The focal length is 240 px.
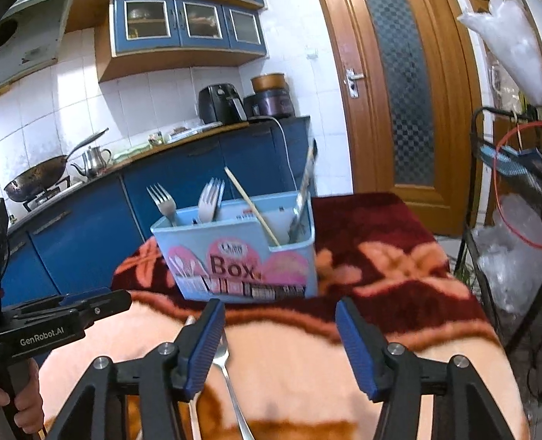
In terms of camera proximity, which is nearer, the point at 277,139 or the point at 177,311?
the point at 177,311

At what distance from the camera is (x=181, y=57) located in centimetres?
105.7

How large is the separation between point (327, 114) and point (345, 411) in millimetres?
1581

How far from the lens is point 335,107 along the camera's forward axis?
1373mm

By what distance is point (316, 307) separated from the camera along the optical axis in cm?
24.0

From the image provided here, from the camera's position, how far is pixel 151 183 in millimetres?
778

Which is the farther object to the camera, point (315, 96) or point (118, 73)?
point (315, 96)

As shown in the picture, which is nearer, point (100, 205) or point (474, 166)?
point (474, 166)

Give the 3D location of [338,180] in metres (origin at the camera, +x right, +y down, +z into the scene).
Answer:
(0.464, -0.283, 1.597)

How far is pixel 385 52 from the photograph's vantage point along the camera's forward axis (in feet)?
3.174

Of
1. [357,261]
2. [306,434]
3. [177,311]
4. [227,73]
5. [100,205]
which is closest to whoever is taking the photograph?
[306,434]

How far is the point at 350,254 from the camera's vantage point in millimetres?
314

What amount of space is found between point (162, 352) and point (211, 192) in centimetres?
24.5

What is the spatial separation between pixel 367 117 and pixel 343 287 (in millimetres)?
1239

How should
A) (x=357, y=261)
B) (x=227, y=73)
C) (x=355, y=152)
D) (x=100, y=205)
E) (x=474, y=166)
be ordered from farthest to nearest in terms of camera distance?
(x=227, y=73), (x=355, y=152), (x=100, y=205), (x=474, y=166), (x=357, y=261)

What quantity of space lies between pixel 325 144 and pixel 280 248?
1.455 m

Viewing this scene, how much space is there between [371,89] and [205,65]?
1090 mm

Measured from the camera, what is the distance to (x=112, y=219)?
0.674 meters

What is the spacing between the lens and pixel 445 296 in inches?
7.78

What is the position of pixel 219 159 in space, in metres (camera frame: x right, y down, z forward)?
(-0.228, -0.269, 1.011)

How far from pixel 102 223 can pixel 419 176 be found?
1557 millimetres

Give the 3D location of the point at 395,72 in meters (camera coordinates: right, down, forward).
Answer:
(0.672, -0.844, 0.999)

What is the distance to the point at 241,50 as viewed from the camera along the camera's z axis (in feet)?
4.073
